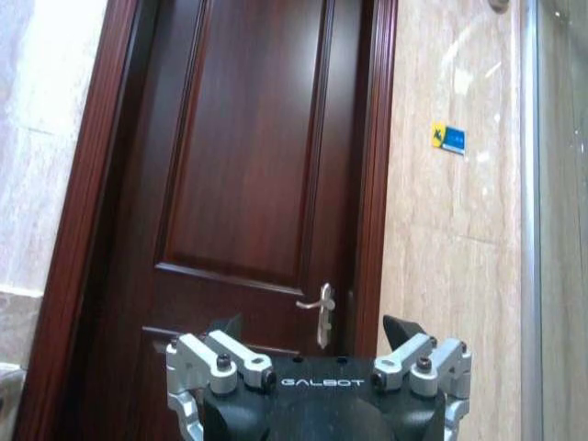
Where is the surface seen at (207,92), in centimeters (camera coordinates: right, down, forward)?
(-29.2, -30.9, 95.7)

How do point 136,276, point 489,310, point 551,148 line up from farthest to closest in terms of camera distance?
point 551,148 > point 489,310 > point 136,276

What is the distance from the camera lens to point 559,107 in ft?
3.363

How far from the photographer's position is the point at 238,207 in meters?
0.923

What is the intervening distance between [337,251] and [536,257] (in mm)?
641

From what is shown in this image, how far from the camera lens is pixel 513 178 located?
1.015 m

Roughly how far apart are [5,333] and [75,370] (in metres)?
0.152

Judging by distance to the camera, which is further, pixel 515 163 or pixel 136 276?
pixel 515 163

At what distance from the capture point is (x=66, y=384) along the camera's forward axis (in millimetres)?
693

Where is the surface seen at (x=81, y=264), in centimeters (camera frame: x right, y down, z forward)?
(-52.9, 8.1, 72.0)

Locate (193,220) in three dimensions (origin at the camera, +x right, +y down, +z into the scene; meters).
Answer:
(-0.314, -0.001, 0.891)

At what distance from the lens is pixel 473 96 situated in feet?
3.387

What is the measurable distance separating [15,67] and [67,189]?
283mm

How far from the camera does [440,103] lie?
1.004 m

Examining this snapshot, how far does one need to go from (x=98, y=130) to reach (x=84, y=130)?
0.104 ft

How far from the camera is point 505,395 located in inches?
35.10

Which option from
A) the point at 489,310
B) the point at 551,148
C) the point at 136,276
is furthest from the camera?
the point at 551,148

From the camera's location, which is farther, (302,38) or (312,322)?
(302,38)

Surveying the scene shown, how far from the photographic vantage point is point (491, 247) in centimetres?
95.9

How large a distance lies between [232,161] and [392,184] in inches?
19.83

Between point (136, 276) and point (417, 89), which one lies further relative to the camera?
point (417, 89)

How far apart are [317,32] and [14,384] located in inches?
43.65

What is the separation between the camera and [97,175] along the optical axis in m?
0.759
